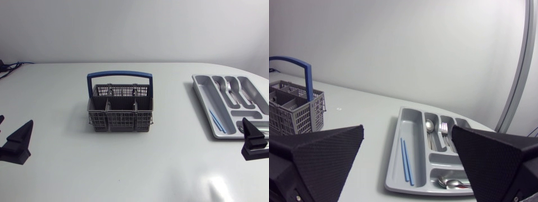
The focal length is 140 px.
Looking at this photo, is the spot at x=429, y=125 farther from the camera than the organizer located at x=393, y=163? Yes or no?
Yes
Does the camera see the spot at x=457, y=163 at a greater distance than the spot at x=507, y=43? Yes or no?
No
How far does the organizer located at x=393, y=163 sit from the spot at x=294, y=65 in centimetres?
About 95.1 centimeters
